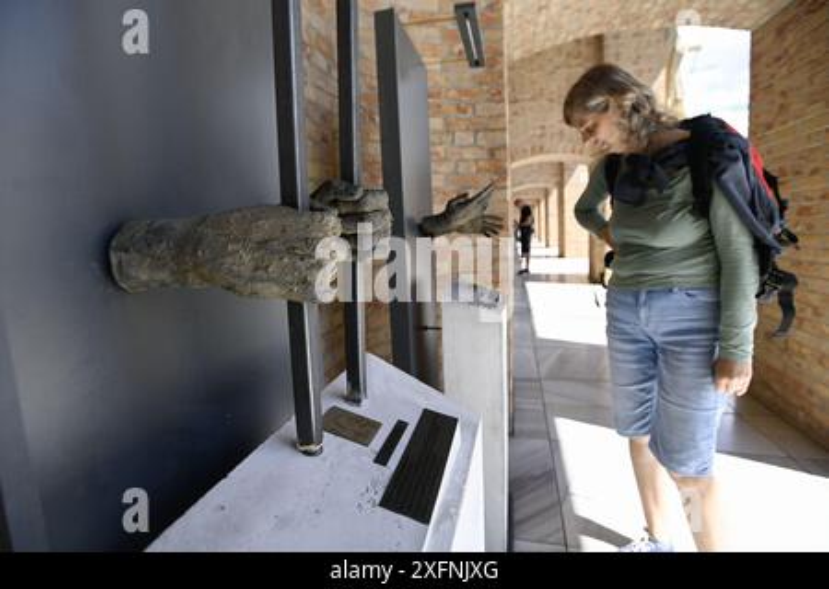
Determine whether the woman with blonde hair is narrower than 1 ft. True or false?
false
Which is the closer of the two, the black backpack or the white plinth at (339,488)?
the white plinth
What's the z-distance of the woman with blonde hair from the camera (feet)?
5.8 ft
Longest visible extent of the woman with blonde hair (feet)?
5.2 ft
